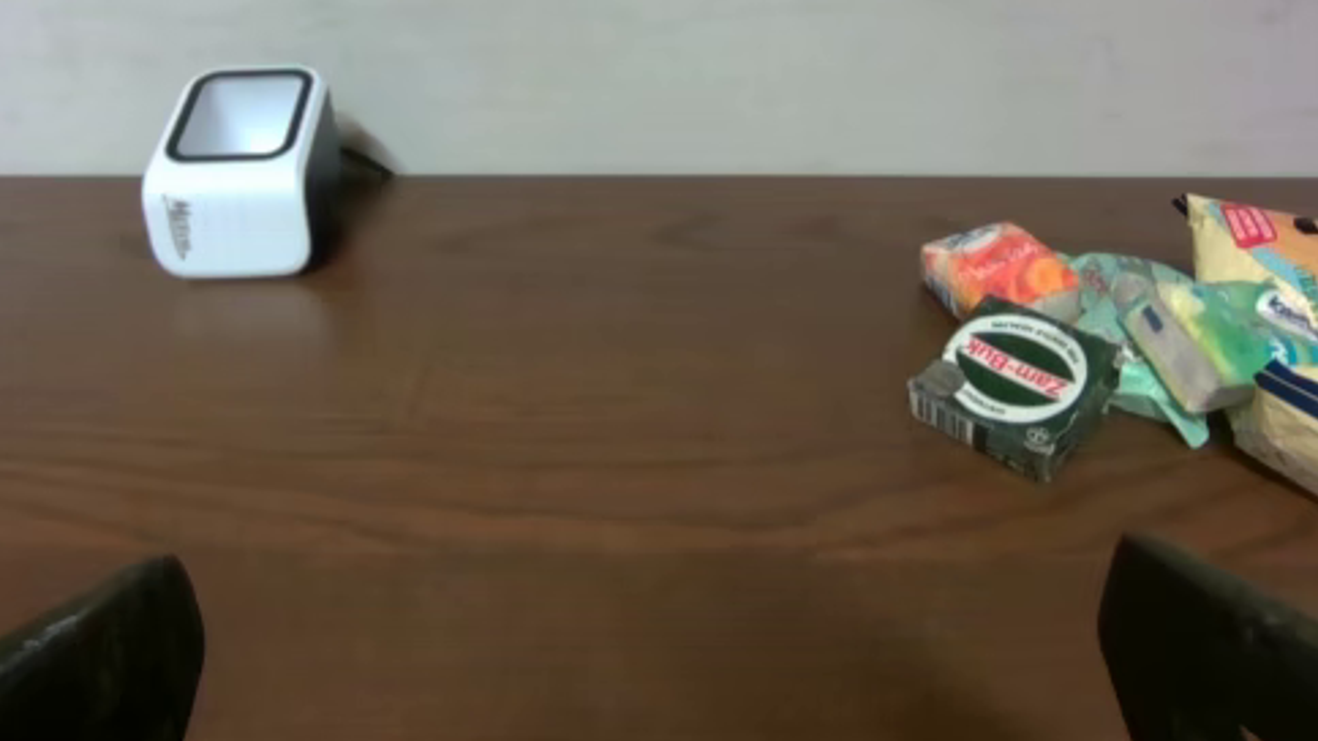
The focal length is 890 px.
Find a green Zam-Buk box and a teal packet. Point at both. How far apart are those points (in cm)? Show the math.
Green Zam-Buk box: at (1014, 390), depth ≈ 35.7 cm
Teal packet: at (1142, 396), depth ≈ 38.1 cm
Difference in the image plane ≈ 6.7 cm
Depth difference = 38.1 - 35.7 = 2.4 cm
Straight-line distance = √(difference in the image plane² + depth difference²) = √(6.7² + 2.4²) = 7.1 cm
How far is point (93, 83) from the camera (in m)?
0.60
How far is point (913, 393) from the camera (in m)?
0.38
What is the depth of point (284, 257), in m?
0.49
